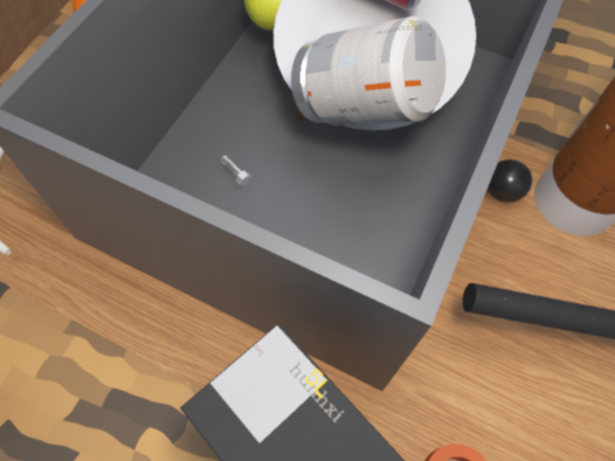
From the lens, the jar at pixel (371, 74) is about 14.7 inches away.
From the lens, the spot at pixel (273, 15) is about 19.7 inches away.
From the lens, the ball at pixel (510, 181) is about 18.7 inches away.
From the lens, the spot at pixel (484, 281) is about 18.4 inches away.
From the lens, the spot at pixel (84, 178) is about 13.1 inches away.
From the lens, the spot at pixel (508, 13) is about 21.5 inches away.
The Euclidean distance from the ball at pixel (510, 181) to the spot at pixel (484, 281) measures 3.6 inches.
